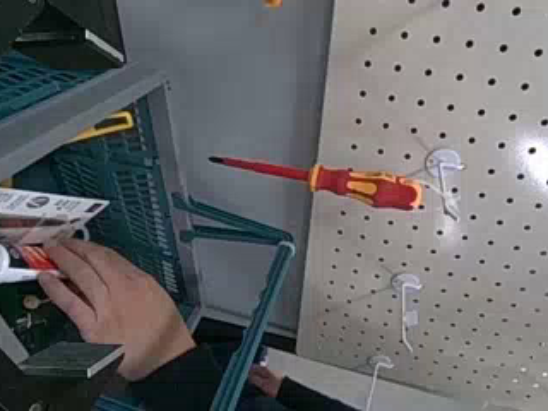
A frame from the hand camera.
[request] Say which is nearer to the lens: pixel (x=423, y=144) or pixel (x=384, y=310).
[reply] pixel (x=423, y=144)
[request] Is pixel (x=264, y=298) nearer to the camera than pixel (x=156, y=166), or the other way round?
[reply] pixel (x=264, y=298)
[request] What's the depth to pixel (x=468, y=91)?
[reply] 337 mm
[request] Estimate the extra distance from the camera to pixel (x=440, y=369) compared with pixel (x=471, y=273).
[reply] 103 mm
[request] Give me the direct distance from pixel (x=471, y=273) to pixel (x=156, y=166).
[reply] 379 mm
